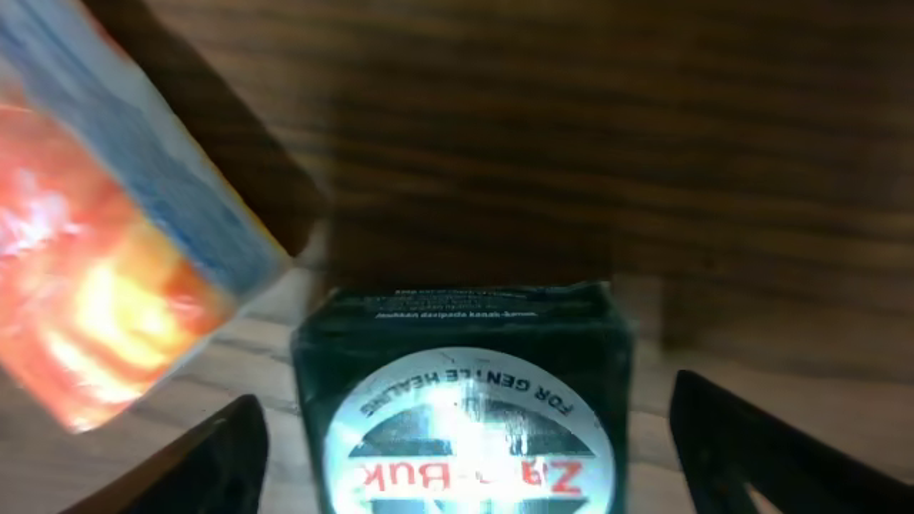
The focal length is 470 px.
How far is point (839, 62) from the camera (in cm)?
8.7
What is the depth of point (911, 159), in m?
0.091
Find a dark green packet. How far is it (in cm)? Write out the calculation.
Pixel: (464, 380)
Opposite edges: (300, 398), (627, 398)
Size in pixels = 627 - 300 = 327 px
Physical size ≈ 5.5 cm
Depth = focal length * physical size / size in pixels = 470 * 5.5 / 327 = 7.9 cm
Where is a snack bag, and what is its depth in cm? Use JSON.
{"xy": [140, 252], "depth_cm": 8.0}
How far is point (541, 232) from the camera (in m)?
0.100
